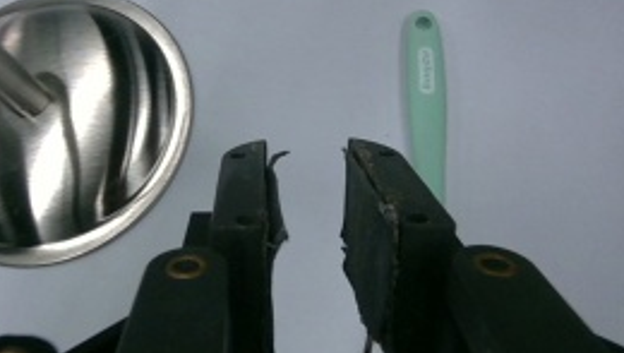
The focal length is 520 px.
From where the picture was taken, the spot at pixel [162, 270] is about 70 mm away.
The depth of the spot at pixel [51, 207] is 231 mm.
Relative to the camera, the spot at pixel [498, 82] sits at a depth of 257 mm.
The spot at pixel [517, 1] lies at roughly 270 mm from the camera.
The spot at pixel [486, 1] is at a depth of 270 mm.
